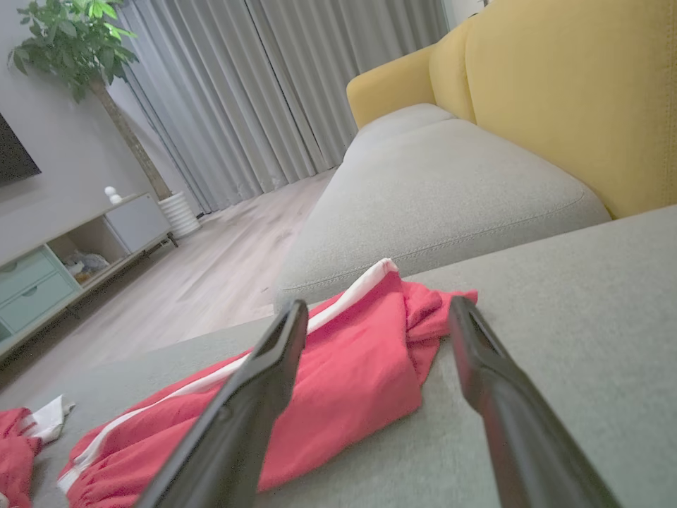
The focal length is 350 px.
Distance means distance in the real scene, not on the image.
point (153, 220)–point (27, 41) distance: 4.7ft
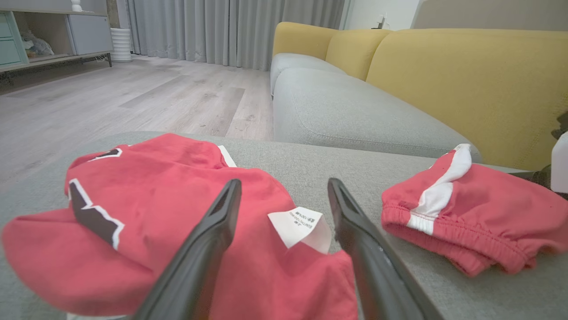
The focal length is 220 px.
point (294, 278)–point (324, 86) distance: 2.8ft
